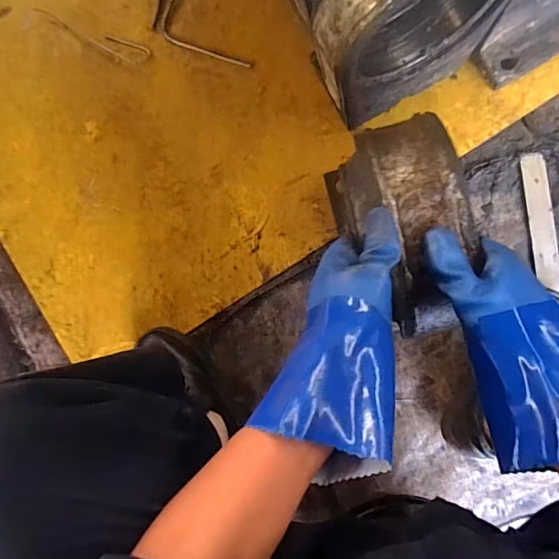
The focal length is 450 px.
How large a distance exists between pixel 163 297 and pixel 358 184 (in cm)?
43.4

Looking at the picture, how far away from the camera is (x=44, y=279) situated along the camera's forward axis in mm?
758

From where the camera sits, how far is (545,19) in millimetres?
654

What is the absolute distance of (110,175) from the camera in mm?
751

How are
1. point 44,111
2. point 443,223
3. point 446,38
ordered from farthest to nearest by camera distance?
point 44,111, point 446,38, point 443,223

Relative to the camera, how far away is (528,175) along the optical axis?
2.206ft

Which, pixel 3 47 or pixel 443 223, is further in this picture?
pixel 3 47

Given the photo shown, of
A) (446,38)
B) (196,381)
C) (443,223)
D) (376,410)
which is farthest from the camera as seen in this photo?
(196,381)

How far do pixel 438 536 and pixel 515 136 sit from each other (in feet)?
2.00

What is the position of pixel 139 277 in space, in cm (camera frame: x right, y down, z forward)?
(-23.5, -0.3, 74.8)

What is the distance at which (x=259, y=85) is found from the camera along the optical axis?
729 mm

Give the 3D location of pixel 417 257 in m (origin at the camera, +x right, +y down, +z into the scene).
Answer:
(0.123, -0.019, 0.401)

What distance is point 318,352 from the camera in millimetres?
343

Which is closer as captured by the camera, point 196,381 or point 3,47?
point 196,381

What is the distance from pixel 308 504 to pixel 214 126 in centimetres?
63.4

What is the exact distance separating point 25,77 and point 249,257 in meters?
0.51

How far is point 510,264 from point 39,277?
71.2 cm

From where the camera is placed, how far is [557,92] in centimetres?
67.9

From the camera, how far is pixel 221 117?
73.2 cm

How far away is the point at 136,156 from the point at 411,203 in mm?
521

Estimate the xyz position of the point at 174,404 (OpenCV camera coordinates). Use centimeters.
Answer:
(-9.6, 11.3, 41.0)

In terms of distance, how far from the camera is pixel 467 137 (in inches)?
27.18

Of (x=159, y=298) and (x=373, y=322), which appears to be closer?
(x=373, y=322)
